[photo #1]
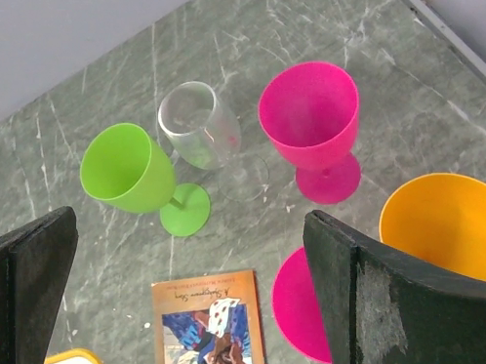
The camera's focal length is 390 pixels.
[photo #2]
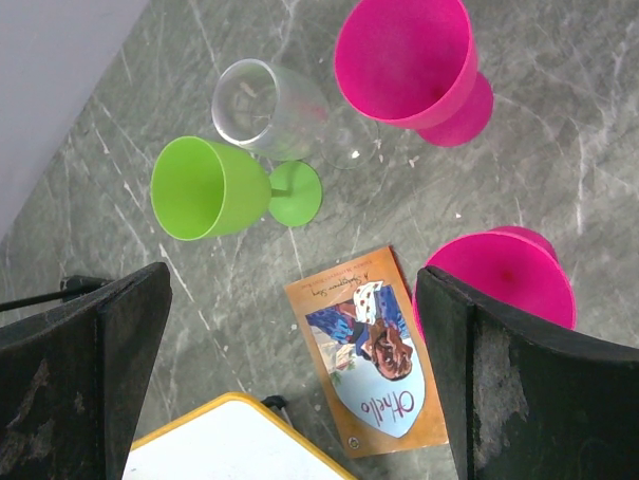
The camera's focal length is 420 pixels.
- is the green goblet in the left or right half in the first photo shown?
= left
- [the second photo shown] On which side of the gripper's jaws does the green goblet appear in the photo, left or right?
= left
